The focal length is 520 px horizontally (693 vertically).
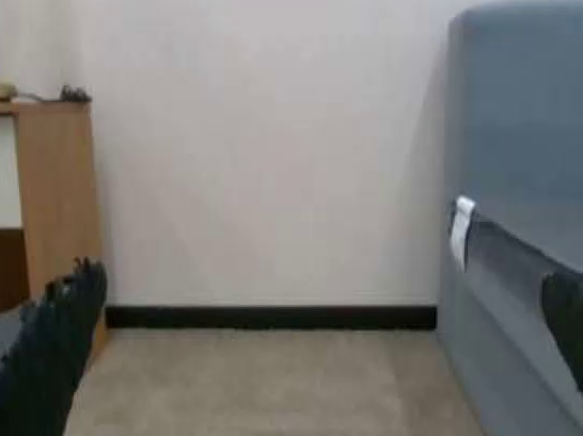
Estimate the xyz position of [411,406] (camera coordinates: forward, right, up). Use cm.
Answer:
(98.9, 23.2, -27.7)

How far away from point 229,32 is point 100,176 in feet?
1.346

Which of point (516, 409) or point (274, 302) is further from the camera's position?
point (274, 302)

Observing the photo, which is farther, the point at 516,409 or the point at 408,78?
the point at 408,78

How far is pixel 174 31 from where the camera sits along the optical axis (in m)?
1.240

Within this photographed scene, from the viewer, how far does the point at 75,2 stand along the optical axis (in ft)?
4.058

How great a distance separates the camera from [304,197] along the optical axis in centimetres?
127.6

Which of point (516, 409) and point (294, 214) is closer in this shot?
point (516, 409)

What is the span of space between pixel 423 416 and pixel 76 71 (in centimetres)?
98.4

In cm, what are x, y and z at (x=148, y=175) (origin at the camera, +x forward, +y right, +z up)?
(127.4, -35.3, 7.6)

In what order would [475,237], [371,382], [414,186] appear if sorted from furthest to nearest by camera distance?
[414,186]
[371,382]
[475,237]

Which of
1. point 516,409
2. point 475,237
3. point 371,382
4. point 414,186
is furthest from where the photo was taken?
point 414,186

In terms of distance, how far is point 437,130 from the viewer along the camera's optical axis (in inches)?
49.23

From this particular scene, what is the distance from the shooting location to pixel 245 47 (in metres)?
1.241

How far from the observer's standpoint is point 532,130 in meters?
1.072

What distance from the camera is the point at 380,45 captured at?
4.046ft

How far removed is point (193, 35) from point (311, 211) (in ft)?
1.372

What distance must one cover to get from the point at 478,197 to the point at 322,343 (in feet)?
1.488

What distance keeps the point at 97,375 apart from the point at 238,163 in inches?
19.42

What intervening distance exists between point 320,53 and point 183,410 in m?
0.684

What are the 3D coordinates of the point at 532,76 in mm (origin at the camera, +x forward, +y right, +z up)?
(1073, 482, 211)

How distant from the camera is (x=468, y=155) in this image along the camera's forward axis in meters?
1.090

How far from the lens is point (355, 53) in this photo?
123.6 centimetres
